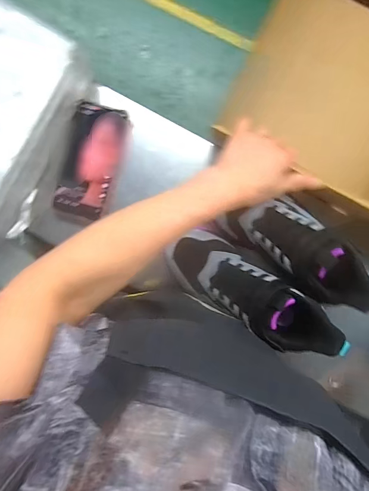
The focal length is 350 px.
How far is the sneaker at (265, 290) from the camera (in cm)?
42.5
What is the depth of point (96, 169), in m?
0.484
